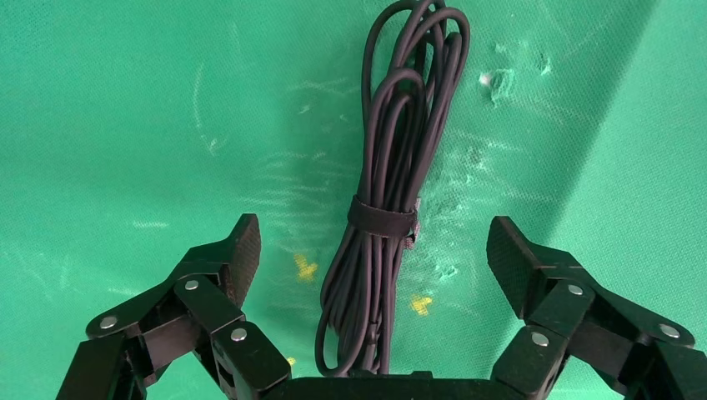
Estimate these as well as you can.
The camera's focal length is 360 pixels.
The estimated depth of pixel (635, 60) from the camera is 14.9 centimetres.
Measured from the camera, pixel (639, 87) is 15.1 centimetres away.
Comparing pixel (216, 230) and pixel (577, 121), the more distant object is pixel (216, 230).
